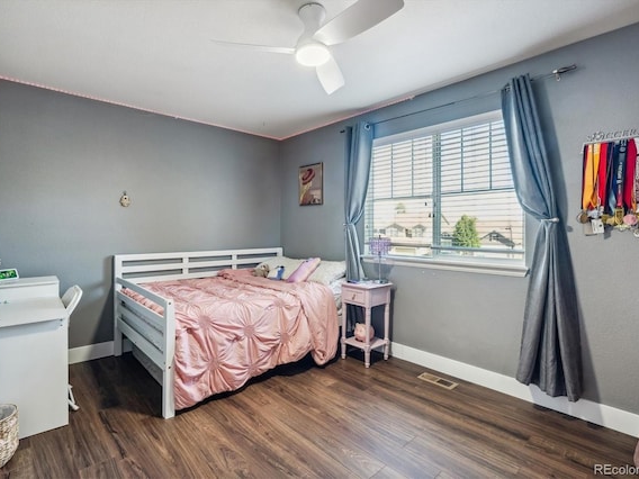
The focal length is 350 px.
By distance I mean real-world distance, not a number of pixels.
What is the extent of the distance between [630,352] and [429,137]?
217 cm

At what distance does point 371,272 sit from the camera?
12.3ft

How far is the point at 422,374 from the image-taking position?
311 cm

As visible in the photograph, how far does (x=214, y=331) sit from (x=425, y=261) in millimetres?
1966

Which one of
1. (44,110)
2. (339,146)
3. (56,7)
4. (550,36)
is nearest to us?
(56,7)

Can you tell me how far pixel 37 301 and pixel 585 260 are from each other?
386cm

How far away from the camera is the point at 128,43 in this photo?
2.30 m

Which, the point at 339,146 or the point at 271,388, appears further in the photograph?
the point at 339,146

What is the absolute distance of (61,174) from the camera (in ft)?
10.4

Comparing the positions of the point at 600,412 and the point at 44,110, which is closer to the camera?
the point at 600,412

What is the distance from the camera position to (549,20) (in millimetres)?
2158

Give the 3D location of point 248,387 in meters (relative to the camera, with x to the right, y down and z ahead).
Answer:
(-0.58, 1.19, 2.80)

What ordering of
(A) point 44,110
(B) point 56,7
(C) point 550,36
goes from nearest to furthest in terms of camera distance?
(B) point 56,7 < (C) point 550,36 < (A) point 44,110

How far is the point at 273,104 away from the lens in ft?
11.4

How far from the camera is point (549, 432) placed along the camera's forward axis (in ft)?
7.40

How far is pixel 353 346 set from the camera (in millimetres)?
3630

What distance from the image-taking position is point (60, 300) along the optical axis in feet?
8.33

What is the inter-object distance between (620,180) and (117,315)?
13.7ft

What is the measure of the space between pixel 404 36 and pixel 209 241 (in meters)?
2.98

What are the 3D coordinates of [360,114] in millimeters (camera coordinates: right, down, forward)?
(440, -1358, 3806)

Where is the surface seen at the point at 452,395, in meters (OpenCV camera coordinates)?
(1.03, 1.21, 2.74)

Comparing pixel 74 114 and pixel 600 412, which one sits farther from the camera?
pixel 74 114

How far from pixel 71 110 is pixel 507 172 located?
388 centimetres
